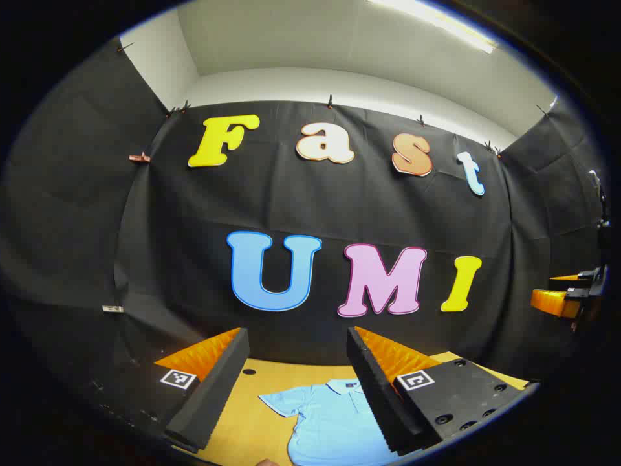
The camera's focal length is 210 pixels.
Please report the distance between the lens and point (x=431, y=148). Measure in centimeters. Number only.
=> 79.5
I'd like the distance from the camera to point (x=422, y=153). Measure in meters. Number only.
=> 0.785
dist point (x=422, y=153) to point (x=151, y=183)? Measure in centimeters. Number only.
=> 122.6
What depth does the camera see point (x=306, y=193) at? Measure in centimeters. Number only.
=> 73.5
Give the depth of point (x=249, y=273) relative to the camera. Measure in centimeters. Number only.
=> 69.0
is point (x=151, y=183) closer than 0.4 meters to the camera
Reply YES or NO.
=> NO
